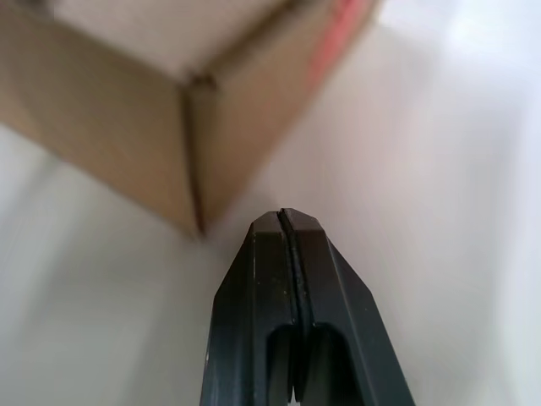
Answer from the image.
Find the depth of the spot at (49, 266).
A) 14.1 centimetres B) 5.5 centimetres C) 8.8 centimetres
C
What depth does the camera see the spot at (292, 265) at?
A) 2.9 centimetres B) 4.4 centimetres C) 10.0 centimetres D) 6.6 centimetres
D
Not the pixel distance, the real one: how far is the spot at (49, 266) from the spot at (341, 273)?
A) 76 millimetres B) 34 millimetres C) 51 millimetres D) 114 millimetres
A
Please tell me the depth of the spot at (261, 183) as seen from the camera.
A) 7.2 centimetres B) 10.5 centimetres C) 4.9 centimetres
B
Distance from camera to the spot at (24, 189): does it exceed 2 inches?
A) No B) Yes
B
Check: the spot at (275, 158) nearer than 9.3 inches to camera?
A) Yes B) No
A
